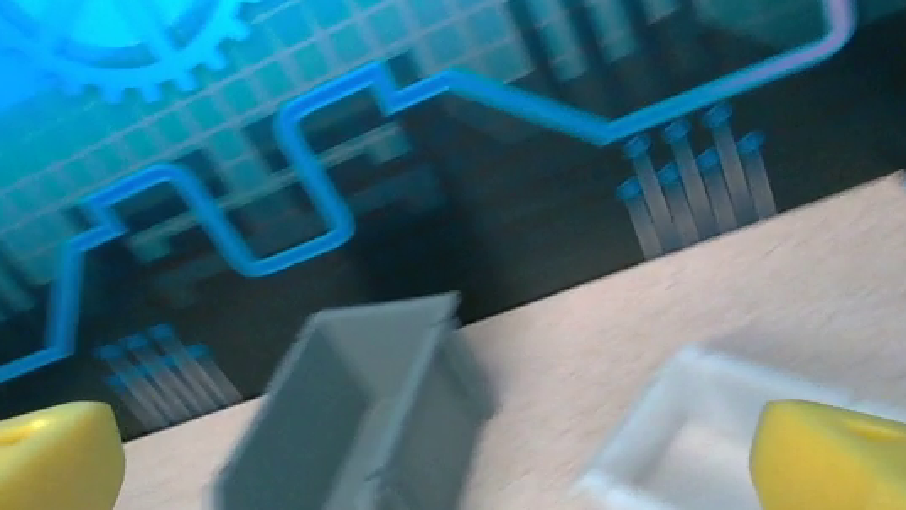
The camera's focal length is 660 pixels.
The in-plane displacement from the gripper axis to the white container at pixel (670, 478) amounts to 16.9 cm to the right and 31.1 cm down.
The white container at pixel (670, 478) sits 43.5 cm from the gripper's fingertips.
